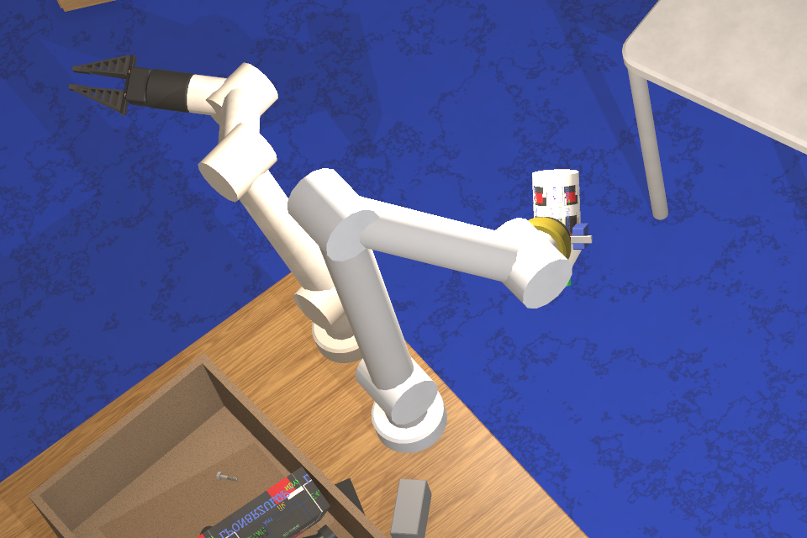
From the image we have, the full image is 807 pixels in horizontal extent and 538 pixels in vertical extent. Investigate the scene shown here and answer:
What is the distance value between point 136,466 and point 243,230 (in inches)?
45.09

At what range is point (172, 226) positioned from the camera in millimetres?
4113

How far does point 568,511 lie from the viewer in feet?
11.903

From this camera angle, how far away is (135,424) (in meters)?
2.925

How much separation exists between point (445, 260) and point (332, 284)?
383 millimetres

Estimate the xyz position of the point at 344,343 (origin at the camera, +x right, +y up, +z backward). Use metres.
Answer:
(-0.082, -0.103, -3.018)

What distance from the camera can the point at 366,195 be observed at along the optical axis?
406.5 cm

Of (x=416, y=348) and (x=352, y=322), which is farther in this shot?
(x=416, y=348)

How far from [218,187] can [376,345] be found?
300 mm

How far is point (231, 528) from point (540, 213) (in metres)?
0.571

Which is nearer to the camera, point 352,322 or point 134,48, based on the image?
point 352,322

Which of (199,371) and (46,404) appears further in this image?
(46,404)

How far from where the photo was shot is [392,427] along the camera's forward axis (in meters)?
2.930

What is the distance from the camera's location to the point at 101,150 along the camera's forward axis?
4.249m

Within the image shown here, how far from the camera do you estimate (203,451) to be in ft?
9.854

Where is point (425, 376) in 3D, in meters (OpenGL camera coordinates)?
(0.029, -0.140, -2.853)

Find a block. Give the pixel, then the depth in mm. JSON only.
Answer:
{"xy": [411, 509], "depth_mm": 2847}

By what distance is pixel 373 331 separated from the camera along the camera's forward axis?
2722 mm
